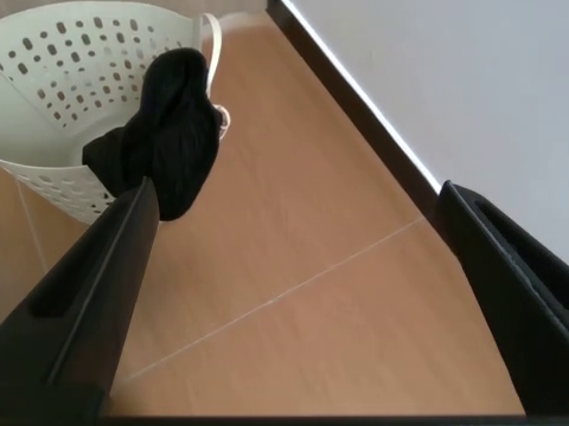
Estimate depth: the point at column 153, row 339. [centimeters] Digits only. 75.6
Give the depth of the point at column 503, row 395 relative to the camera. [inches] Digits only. 30.0
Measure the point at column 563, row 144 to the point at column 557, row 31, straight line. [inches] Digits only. 6.2
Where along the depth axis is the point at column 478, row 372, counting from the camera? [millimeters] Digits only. 780
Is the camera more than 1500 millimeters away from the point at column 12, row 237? no
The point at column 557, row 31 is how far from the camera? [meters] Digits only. 0.516
